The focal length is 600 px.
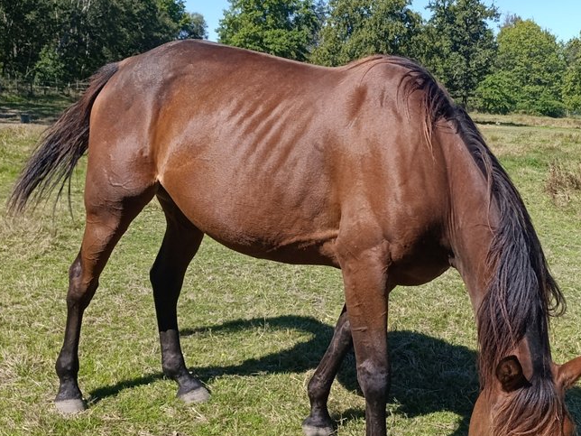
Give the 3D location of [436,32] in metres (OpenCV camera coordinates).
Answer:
(10.40, -13.12, 42.43)

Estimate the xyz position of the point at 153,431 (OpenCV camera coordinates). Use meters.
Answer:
(-0.92, 1.45, 4.11)

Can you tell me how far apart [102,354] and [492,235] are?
3581 mm

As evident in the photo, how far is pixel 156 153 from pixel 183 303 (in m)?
2.65

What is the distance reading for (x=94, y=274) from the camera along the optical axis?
4.56 meters

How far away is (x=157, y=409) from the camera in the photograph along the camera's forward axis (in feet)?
14.4

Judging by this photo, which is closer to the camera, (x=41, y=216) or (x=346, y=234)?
(x=346, y=234)

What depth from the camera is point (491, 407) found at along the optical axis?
2755 millimetres

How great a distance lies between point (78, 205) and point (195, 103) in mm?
7688

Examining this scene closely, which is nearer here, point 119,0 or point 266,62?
point 266,62

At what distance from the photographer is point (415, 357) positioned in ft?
17.3

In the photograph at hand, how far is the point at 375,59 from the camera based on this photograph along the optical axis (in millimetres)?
3840

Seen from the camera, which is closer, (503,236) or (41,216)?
(503,236)

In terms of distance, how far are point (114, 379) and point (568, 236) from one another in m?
7.87

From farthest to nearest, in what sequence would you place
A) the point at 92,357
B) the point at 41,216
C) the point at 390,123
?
the point at 41,216
the point at 92,357
the point at 390,123

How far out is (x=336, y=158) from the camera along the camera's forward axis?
140 inches

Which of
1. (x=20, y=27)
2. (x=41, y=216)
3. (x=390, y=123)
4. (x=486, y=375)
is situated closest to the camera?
(x=486, y=375)

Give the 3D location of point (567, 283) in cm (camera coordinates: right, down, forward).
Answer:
(349, 83, 726)

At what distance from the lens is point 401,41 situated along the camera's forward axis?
38.6 metres

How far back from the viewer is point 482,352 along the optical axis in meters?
2.90

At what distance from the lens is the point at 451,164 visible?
3.29m

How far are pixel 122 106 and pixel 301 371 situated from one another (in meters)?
2.52

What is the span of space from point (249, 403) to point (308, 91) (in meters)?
2.35
